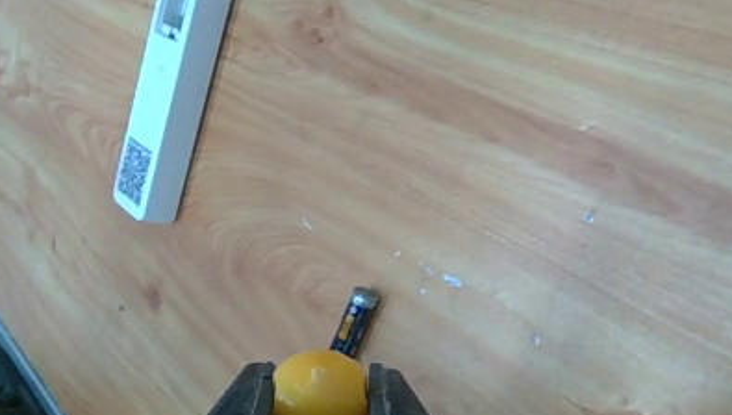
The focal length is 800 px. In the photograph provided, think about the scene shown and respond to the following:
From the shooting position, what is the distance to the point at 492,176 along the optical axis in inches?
10.43

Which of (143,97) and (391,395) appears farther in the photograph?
(143,97)

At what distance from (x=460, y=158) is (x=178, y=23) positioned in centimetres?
17.5

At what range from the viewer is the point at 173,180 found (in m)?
0.388

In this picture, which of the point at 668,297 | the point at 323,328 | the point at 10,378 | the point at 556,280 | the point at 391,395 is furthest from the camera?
the point at 10,378

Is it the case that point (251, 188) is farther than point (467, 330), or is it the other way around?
point (251, 188)

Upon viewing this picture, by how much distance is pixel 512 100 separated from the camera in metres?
0.262

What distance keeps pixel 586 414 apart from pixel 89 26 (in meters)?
0.383

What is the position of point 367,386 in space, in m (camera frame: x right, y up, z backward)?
(0.000, -0.030, -0.129)

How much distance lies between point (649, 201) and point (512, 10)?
7.9 cm

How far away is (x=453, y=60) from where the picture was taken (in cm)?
28.1

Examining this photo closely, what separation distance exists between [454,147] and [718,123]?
8.7 cm

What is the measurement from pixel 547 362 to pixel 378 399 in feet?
0.450

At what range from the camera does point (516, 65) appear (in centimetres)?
26.2

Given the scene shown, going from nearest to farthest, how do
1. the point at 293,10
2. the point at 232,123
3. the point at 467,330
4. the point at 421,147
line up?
the point at 467,330 < the point at 421,147 < the point at 293,10 < the point at 232,123

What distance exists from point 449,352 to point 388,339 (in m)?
0.028

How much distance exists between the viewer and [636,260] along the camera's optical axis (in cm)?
22.7

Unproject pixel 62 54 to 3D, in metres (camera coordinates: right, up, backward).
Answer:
(-0.196, 0.098, -0.512)

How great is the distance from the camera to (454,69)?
0.917 ft

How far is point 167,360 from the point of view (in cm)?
39.6

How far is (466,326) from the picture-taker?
0.266 metres

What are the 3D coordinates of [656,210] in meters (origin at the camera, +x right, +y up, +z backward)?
(0.079, -0.001, -0.224)

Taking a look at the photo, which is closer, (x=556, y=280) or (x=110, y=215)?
(x=556, y=280)
